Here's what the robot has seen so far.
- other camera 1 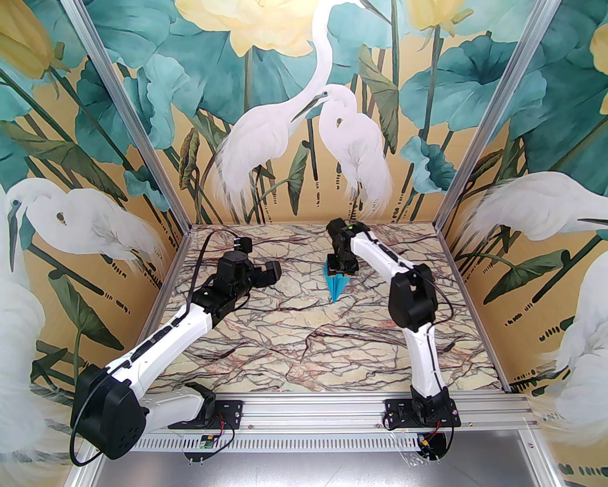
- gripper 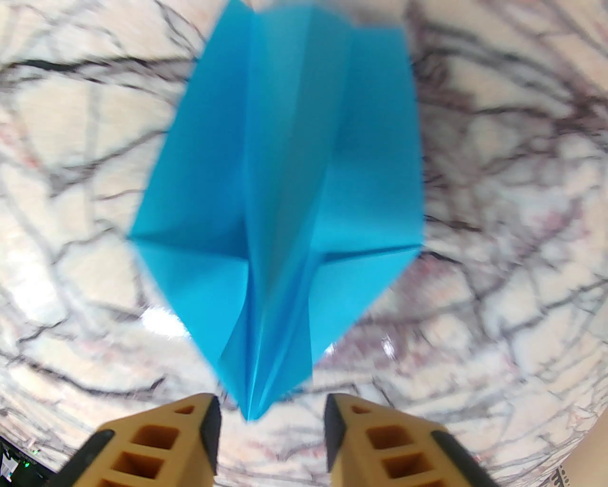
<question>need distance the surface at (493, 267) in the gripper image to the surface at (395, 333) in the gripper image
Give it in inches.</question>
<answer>2.4</answer>
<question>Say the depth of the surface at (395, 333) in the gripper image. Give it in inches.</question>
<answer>5.8</answer>
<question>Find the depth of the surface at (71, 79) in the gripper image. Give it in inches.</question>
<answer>4.7</answer>
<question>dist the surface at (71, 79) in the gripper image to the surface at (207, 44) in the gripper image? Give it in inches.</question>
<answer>3.3</answer>
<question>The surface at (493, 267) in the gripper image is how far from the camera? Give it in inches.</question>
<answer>5.2</answer>
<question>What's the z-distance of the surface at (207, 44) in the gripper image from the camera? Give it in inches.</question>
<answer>3.9</answer>
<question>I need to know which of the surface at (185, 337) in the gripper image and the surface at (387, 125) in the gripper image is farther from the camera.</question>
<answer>surface at (185, 337) in the gripper image</answer>
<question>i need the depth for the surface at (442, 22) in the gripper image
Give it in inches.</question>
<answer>3.9</answer>
